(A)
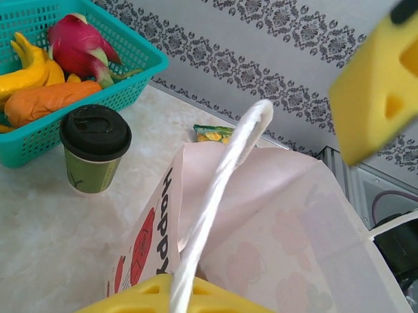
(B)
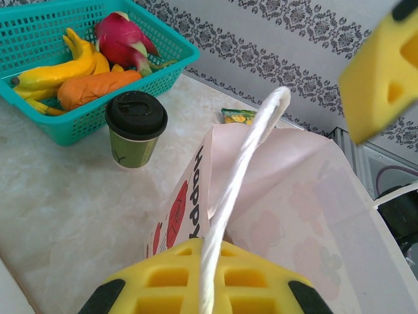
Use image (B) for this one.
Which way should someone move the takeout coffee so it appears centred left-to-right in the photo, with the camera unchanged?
Right.
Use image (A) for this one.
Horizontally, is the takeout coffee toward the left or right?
Left.
